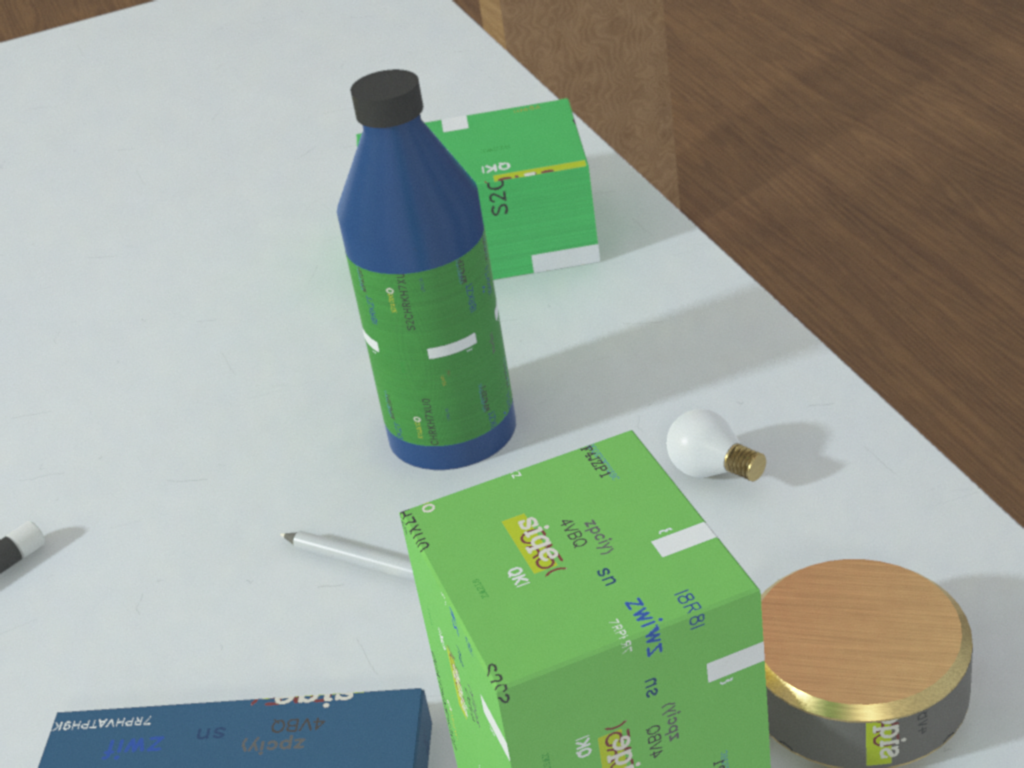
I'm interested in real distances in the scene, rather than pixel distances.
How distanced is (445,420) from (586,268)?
7.28 inches

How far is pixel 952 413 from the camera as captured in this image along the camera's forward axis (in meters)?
1.734

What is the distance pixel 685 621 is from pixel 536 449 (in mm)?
395

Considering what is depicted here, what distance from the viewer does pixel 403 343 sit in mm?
729

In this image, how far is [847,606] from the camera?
2.013ft

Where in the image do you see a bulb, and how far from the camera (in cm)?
(711,447), 72.0 cm

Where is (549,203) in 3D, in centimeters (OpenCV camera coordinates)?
(2.1, -9.9, 87.9)

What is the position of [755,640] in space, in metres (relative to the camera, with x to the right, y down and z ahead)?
(0.060, 0.063, 0.394)

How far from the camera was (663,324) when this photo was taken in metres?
0.846

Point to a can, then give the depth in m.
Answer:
[864,664], 0.589 m

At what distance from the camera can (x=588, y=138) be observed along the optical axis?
1028 mm

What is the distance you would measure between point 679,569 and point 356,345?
0.497m

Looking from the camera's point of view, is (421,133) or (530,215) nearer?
(421,133)

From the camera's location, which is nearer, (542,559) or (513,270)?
(542,559)

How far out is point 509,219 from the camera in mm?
882

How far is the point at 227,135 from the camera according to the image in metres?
1.103

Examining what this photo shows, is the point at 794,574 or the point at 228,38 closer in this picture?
the point at 794,574

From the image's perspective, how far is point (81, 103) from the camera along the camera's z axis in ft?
3.871

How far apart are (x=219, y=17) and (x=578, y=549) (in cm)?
97.1
